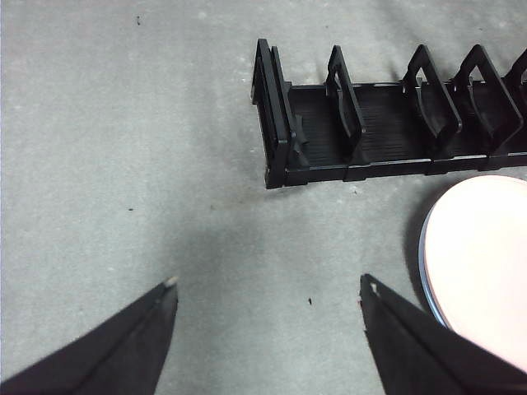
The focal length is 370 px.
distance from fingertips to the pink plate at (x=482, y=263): 30.8 centimeters.
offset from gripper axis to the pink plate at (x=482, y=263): Right by 19.9 centimeters / down by 11.2 centimeters.
